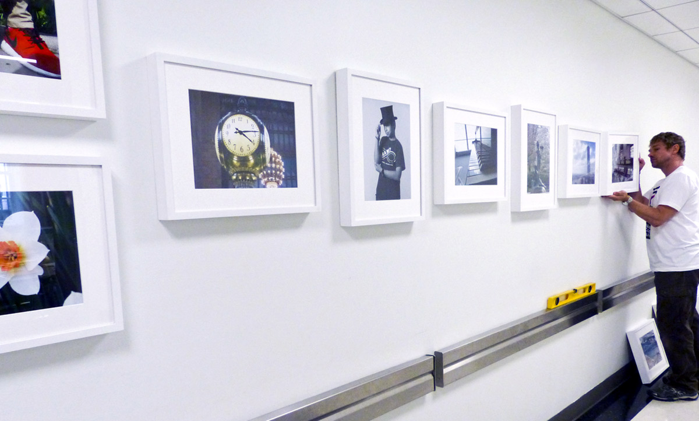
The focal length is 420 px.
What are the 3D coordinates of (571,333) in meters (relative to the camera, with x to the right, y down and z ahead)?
(1.30, 0.72, 2.46)

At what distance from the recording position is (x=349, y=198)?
1.33 meters

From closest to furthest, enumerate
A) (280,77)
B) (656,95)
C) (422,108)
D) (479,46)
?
(280,77) → (422,108) → (479,46) → (656,95)

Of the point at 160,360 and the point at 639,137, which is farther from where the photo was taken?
the point at 639,137

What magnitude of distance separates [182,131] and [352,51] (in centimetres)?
65

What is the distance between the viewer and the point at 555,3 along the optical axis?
222cm

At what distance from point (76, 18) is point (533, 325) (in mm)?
2127

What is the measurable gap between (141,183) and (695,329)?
11.5 feet

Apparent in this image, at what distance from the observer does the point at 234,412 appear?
1142 mm

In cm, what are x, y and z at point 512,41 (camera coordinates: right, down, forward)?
(77, -80, 198)

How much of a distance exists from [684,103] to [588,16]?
2.07m

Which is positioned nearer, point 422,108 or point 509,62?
point 422,108

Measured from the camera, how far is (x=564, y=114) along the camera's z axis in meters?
2.36

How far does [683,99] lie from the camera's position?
12.3 feet

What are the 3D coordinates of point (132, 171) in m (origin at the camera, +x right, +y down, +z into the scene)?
(-0.50, -0.09, 0.98)

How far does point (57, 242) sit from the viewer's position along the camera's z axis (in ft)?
2.85

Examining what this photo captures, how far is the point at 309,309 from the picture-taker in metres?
1.29

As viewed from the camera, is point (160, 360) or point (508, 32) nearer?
point (160, 360)

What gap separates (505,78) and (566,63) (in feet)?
2.08

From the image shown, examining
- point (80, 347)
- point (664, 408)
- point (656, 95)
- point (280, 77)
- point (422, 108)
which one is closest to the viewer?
point (80, 347)

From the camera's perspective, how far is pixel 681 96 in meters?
3.71

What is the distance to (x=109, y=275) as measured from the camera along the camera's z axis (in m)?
0.92

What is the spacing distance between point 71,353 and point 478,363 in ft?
4.82
